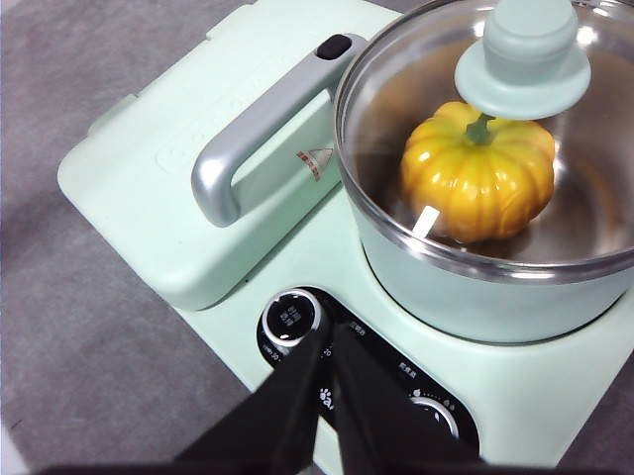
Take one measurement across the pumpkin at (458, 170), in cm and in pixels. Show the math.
True size ≈ 7.8 cm
Endpoints: (403, 155), (550, 197)
Size in pixels = √((550 − 403)² + (197 − 155)²) = 153 px
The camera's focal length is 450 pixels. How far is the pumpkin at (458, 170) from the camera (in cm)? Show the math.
Distance = focal length × true size / size in pixels = 450 × 7.8 / 153 = 22.9 cm
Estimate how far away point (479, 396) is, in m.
0.22
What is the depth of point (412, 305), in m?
0.24
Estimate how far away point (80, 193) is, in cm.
30.5
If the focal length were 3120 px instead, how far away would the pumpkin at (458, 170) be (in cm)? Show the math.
Distance = focal length × true size / size in pixels = 3120 × 7.8 / 153 = 159.1 cm
